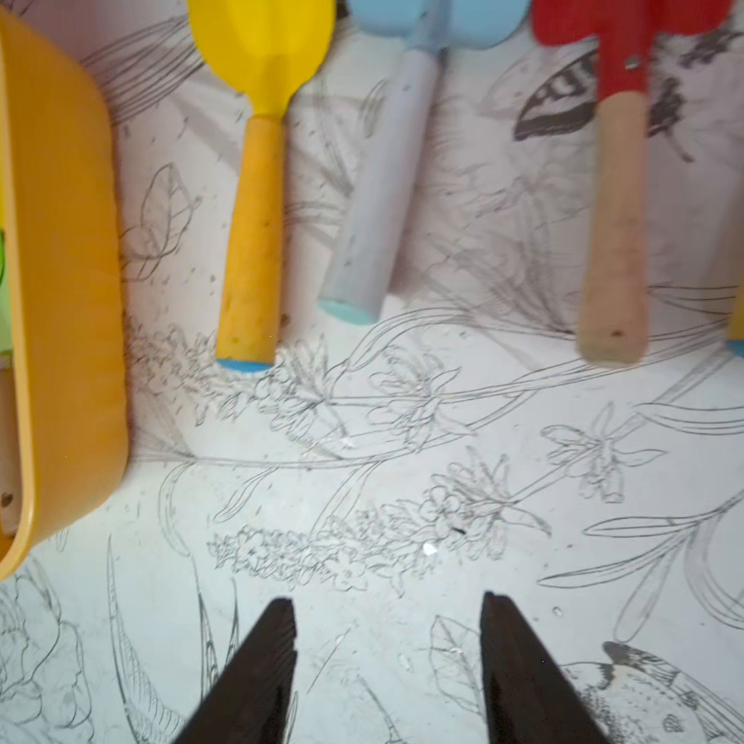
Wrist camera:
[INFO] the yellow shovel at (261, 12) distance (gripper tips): 232 mm.
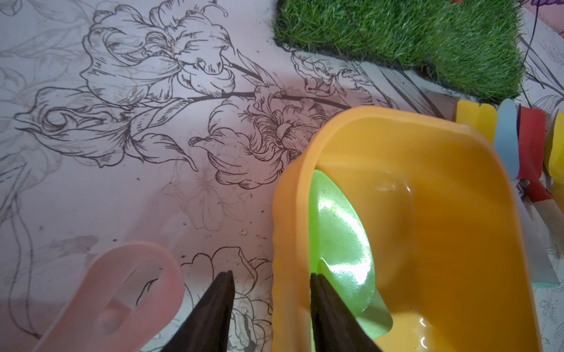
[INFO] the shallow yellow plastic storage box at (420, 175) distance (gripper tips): 134 mm.
